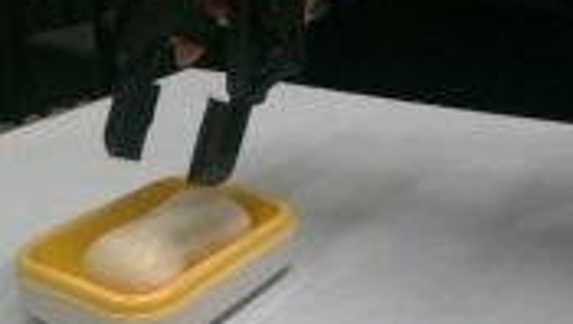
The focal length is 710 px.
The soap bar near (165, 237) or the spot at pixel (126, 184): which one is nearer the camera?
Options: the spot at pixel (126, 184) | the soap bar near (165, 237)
the soap bar near (165, 237)
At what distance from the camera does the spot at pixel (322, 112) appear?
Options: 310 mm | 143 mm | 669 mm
669 mm
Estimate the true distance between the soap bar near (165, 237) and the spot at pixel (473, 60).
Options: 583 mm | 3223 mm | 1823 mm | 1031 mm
583 mm
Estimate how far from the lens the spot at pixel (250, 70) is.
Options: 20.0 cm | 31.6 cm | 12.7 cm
31.6 cm
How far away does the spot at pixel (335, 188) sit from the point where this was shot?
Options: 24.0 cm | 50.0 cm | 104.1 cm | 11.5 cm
50.0 cm
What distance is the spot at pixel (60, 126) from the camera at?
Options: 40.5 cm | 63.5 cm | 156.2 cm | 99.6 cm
63.5 cm
